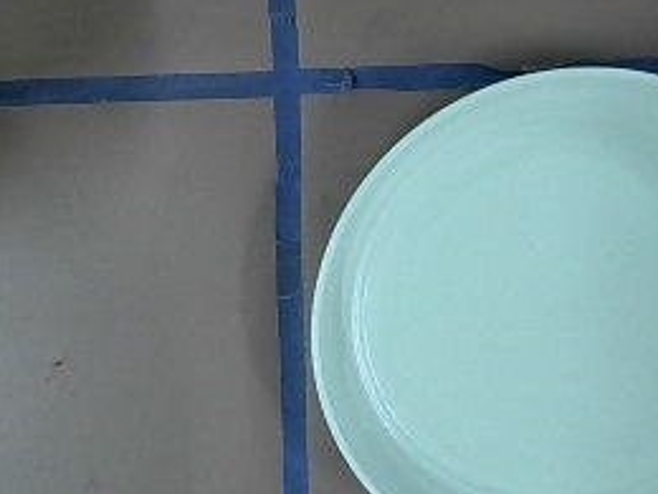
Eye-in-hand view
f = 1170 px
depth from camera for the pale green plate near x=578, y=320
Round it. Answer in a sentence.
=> I'd estimate 47 centimeters.
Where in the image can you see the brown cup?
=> I don't see the brown cup anywhere in the frame.
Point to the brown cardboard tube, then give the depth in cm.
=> I can't find the brown cardboard tube in this picture.
